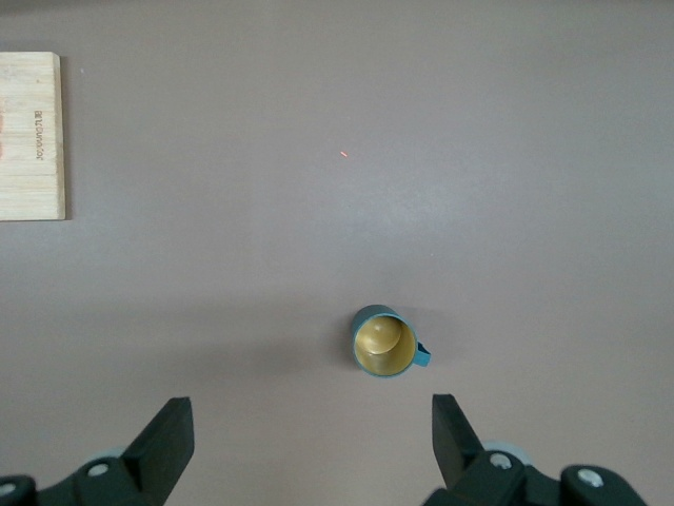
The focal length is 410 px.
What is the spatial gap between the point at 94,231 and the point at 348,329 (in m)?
0.40

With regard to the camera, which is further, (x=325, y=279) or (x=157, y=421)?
(x=325, y=279)

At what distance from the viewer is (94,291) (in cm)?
60.0

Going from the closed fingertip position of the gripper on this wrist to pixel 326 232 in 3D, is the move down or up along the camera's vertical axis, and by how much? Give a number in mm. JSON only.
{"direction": "up", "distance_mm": 92}

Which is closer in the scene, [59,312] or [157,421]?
[157,421]

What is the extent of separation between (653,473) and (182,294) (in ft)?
2.48

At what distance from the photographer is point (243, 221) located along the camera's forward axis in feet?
1.96

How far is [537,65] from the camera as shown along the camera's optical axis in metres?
0.59

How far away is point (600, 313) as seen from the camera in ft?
1.97

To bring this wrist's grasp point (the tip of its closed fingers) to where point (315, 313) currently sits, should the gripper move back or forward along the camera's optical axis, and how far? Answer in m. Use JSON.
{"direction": "forward", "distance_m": 0.438}

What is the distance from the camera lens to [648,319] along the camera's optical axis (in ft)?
1.97

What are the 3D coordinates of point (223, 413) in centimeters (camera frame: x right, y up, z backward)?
(-17.3, -23.8, -60.7)

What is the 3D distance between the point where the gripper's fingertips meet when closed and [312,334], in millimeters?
444

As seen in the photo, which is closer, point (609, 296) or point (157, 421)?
point (157, 421)

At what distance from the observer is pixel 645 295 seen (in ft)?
1.97

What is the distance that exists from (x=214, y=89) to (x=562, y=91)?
508mm

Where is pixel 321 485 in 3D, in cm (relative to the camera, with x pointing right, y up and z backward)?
(-2.7, -34.8, -61.1)

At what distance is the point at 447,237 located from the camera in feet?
1.96

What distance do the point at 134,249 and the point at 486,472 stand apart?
0.61 meters

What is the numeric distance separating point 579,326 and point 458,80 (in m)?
0.40

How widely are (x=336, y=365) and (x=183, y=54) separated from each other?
1.662ft

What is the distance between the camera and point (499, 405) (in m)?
0.61

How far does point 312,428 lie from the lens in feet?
1.99

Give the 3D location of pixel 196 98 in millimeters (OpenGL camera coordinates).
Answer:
(-208, 227, -590)

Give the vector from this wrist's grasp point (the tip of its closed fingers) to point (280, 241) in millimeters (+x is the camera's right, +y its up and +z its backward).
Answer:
(-75, 78, -434)
